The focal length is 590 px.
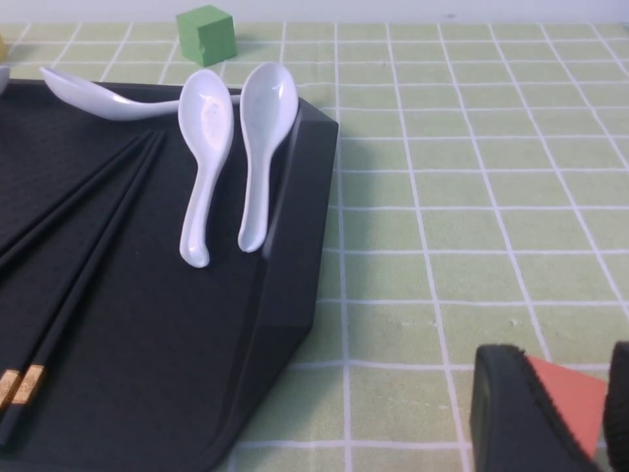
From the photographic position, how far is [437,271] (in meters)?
0.352

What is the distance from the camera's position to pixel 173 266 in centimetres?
34.5

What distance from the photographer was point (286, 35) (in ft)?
1.978

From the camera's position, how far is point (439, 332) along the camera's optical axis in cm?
31.8

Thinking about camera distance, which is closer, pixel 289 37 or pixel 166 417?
pixel 166 417

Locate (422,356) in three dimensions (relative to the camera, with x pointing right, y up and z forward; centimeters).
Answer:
(5.6, -6.2, 30.5)

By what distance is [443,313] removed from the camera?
32.8 centimetres

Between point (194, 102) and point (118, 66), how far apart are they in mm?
152

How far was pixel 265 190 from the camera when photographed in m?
0.378

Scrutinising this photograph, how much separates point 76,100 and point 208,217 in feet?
0.506

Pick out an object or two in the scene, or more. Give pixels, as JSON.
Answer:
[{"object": "red block", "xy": [569, 394]}]

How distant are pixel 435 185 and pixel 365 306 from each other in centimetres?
12.7

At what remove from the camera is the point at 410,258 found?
36.2 cm

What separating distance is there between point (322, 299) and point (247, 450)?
99mm

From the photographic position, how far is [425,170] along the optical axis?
43.0 cm

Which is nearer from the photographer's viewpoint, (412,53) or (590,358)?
(590,358)

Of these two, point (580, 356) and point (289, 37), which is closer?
point (580, 356)

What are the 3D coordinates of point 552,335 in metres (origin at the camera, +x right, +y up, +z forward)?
(0.128, -0.053, 0.316)
